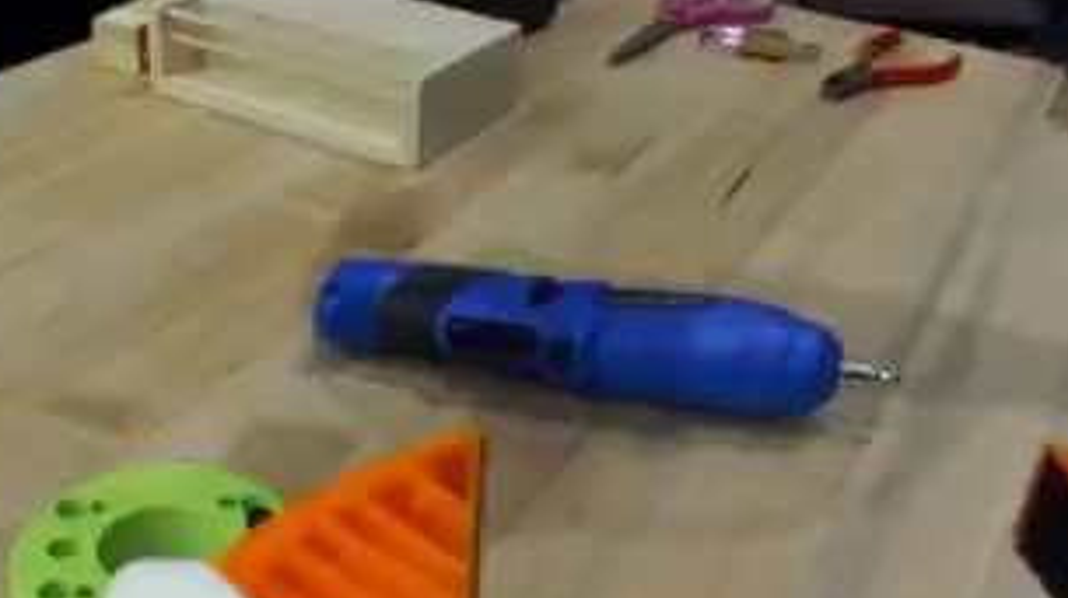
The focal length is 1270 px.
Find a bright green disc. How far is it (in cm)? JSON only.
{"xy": [145, 512], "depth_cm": 40.5}
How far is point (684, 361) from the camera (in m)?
0.477
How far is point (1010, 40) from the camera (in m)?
1.156
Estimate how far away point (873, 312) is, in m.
0.580
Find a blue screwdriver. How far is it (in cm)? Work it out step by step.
Location: (681, 351)
Opposite edges: (317, 298), (895, 380)
Size in the image = √((895 - 317)² + (380 - 298)²) = 584 px
Actual size ≈ 24.0 cm
Distance = focal length · actual size / size in the image = 1270 · 24.0 / 584 = 52.2 cm
